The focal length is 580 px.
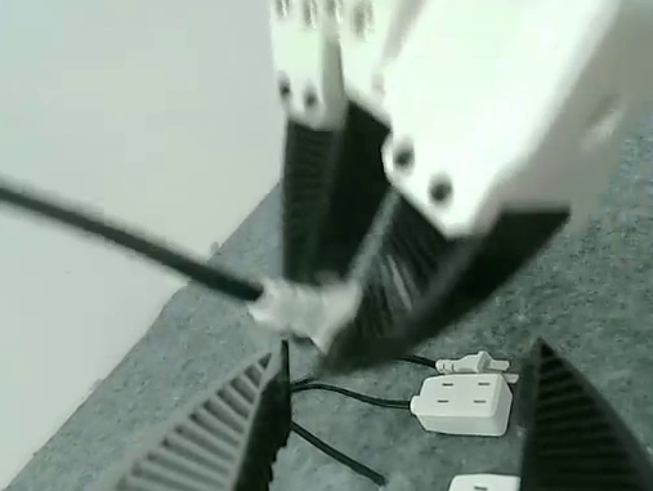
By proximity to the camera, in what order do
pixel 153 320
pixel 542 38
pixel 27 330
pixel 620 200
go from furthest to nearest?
pixel 153 320 > pixel 27 330 > pixel 620 200 > pixel 542 38

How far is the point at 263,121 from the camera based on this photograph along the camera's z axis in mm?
698

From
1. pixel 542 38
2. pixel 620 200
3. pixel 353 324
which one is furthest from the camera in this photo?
pixel 620 200

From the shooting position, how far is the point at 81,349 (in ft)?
1.718

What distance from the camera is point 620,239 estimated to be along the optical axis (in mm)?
365

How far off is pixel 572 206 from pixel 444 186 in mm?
24

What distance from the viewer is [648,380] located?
284mm

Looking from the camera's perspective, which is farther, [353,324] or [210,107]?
[210,107]

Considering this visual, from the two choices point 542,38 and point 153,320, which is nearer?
point 542,38

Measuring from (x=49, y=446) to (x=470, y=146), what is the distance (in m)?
0.524

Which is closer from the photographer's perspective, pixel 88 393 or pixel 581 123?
pixel 581 123

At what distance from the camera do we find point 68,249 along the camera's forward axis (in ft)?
1.712

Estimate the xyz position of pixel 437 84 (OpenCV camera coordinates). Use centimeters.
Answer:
(1.7, -2.4, 8.8)

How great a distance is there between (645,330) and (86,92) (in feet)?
1.614

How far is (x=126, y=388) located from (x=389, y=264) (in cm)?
45.8

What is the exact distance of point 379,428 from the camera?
34.5 cm

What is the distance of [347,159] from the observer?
12.8cm

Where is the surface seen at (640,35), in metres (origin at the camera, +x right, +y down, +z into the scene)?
(0.040, -0.027, 0.074)

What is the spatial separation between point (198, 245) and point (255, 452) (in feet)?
1.773

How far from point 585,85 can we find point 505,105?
0.010 m

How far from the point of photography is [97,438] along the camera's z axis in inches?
18.79

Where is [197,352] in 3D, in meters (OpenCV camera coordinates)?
(-0.110, 0.092, 0.501)

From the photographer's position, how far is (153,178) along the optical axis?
587mm
